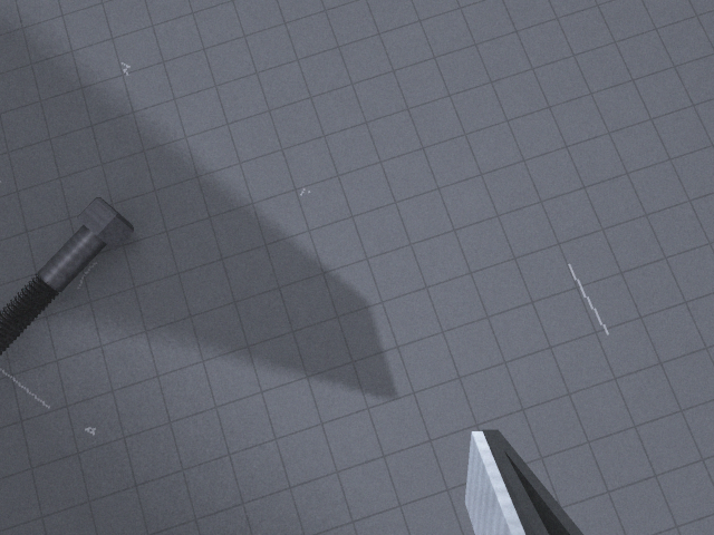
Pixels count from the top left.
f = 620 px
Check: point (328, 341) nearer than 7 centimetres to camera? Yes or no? No
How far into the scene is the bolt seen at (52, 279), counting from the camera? 11.7 centimetres
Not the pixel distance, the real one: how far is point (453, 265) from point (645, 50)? 6.2 centimetres
